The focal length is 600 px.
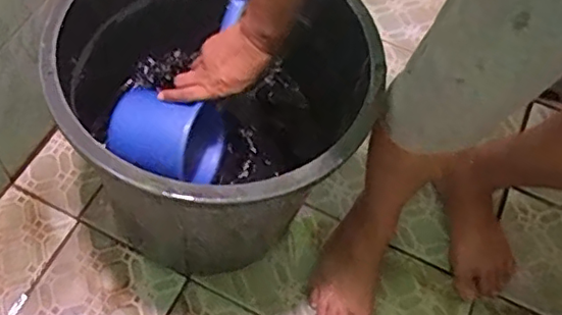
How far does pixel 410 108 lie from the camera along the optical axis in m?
0.624

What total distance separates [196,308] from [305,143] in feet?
0.980

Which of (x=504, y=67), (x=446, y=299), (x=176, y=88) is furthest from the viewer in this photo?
(x=446, y=299)

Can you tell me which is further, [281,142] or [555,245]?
[555,245]

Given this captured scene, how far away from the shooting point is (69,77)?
2.371 feet

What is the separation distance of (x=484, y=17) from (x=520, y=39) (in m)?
0.036

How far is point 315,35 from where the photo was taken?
0.918m

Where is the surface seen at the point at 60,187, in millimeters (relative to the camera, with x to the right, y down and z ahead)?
(-367, 50, 979)

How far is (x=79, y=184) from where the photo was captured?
979 mm

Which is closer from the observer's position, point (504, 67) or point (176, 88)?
point (504, 67)

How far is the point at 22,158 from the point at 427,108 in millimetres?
686

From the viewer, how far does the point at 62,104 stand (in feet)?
2.033

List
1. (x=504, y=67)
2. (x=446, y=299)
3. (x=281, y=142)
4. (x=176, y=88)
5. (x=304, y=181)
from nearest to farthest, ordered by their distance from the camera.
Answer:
(x=504, y=67) < (x=304, y=181) < (x=176, y=88) < (x=281, y=142) < (x=446, y=299)

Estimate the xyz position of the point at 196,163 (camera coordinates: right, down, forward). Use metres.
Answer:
(-0.124, 0.009, 0.874)

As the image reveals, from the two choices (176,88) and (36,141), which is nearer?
(176,88)

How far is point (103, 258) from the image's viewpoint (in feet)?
3.062

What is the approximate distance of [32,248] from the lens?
0.922 m

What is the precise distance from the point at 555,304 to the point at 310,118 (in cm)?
49.4

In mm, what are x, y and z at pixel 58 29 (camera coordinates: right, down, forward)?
(-255, -147, 667)

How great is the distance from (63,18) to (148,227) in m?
0.349

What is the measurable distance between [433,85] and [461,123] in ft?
0.147

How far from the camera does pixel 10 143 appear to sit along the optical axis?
91.7 centimetres

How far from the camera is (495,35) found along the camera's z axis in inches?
20.92
